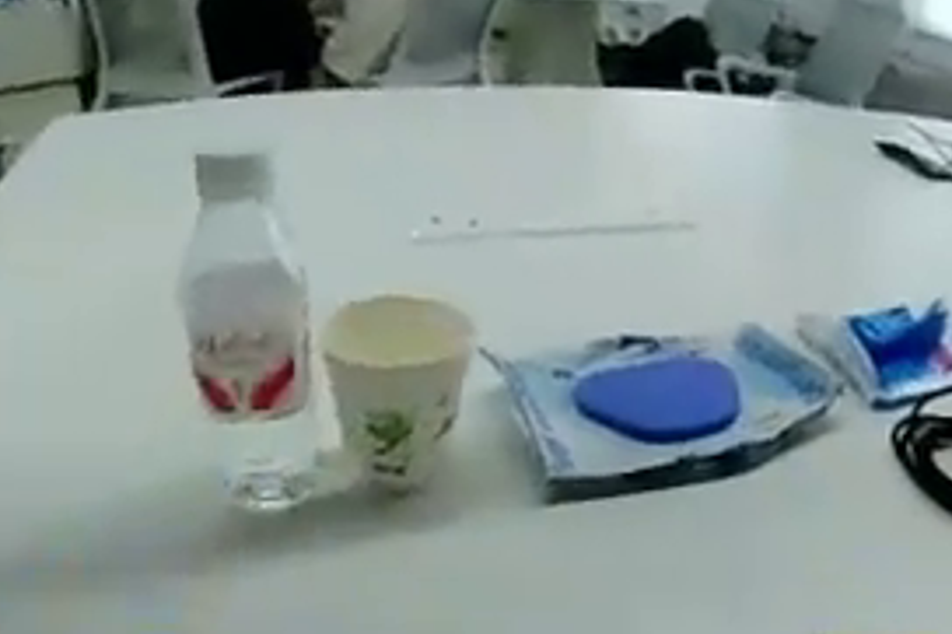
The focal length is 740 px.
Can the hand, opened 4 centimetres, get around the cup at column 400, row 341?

Nope

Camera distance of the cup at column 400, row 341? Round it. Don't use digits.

Thirty-six centimetres

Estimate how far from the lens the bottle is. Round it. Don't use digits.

Twenty-nine centimetres

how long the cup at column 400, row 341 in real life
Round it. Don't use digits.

Ten centimetres

